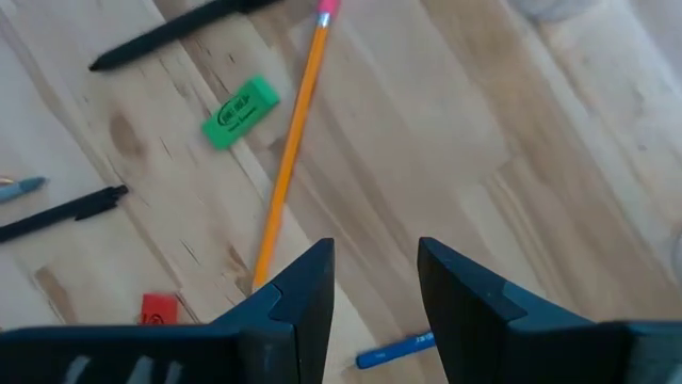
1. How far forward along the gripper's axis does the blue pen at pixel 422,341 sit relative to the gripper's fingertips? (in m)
approximately 0.067 meters
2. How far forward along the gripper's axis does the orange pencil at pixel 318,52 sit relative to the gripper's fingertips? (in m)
approximately 0.121 meters
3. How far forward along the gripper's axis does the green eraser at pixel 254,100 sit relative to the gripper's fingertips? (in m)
approximately 0.117 meters
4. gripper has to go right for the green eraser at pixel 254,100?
no
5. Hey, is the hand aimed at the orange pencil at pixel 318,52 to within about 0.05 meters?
no
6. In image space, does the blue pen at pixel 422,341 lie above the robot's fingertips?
no
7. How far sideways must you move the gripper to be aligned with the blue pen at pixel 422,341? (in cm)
right by 3.5 centimeters
